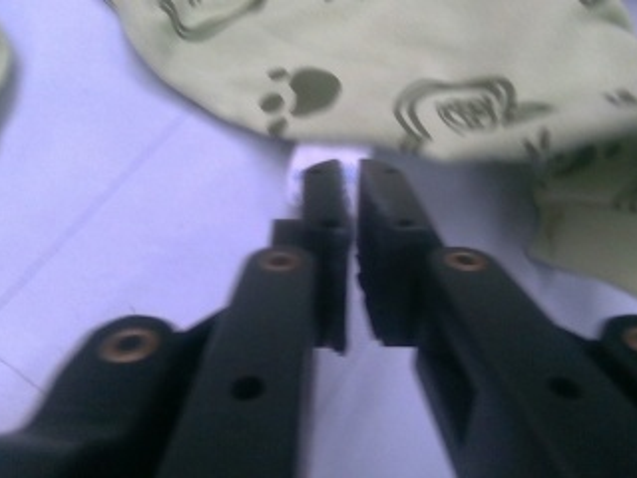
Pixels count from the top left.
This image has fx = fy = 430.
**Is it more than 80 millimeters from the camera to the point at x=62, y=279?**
Yep

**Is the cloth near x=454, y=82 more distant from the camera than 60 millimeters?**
Yep

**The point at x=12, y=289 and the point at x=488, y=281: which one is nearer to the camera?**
The point at x=488, y=281 is in front.

